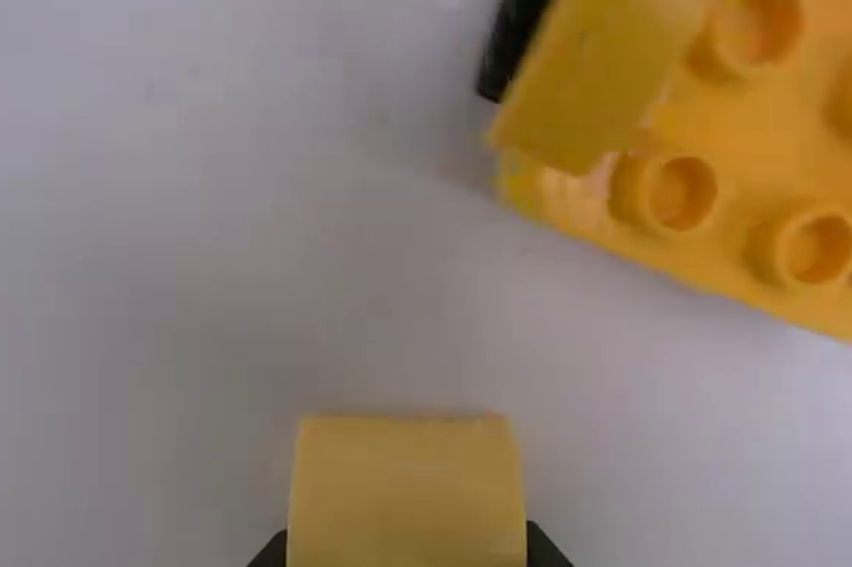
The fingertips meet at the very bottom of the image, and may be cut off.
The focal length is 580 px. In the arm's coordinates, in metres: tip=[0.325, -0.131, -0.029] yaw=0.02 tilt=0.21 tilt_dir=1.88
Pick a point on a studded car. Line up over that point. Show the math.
Studded car: at (749, 180)
Where the gripper would land: (406, 558)
Error right in the picture ≈ 0.038 m
Error up in the picture ≈ 0.058 m
Picture right, in the arm's axes = (cos(yaw), sin(yaw)) = (cos(0.02), sin(0.02)) = (1.000, 0.020)
Picture up, in the arm's axes = (-sin(yaw), cos(yaw)) = (-0.020, 1.000)
Move = error right × picture right + error up × picture up = 0.038 × (1.000, 0.020) + 0.058 × (-0.020, 1.000) = (0.037, 0.059) m
New position = tip + move = (0.325, -0.131) + (0.037, 0.059) = (0.362, -0.072) m
Length of the move = √(0.037² + 0.059²) = 0.070 m
Already lined up (within 0.02 m)? 0.070 ≥ 0.02, so no
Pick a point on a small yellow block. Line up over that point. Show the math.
Small yellow block: at (405, 506)
Where the gripper would land: (406, 558)
Error right in the picture ≈ 0.000 m
Error up in the picture ≈ 0.018 m
Picture right, in the arm's axes = (cos(yaw), sin(yaw)) = (cos(0.02), sin(0.02)) = (1.000, 0.020)
Picture up, in the arm's axes = (-sin(yaw), cos(yaw)) = (-0.020, 1.000)
Move = error right × picture right + error up × picture up = 0.000 × (1.000, 0.020) + 0.018 × (-0.020, 1.000) = (0.000, 0.018) m
New position = tip + move = (0.325, -0.131) + (0.000, 0.018) = (0.325, -0.113) m
Length of the move = √(0.000² + 0.018²) = 0.018 m
Already lined up (within 0.02 m)? 0.018 < 0.02, so yes
